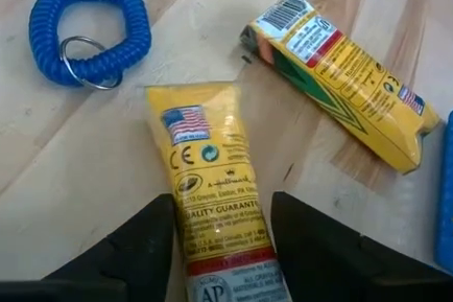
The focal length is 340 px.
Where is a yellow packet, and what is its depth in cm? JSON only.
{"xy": [295, 40], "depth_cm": 14.7}
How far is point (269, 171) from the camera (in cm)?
13.7
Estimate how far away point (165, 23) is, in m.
0.153
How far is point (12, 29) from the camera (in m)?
0.129
